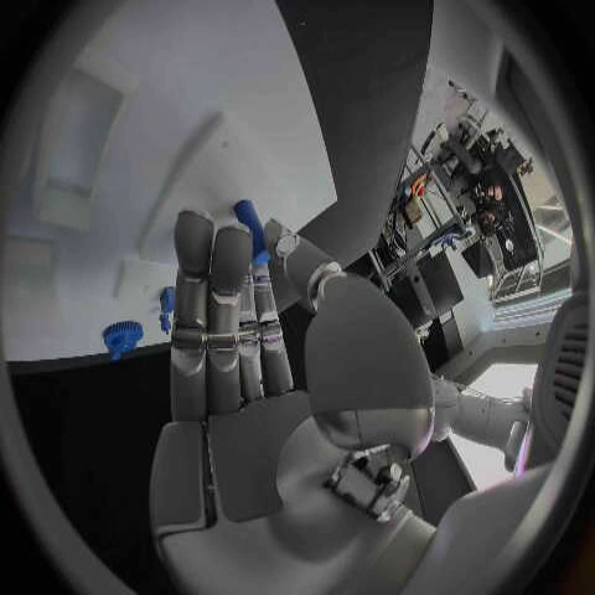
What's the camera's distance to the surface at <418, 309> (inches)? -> 38.0 inches
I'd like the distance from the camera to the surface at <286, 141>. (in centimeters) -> 10.0 centimeters
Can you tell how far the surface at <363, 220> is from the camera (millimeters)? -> 307 millimeters
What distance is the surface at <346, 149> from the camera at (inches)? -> 5.3 inches
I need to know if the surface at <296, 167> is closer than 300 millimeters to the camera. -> yes
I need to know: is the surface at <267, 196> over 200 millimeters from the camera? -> no
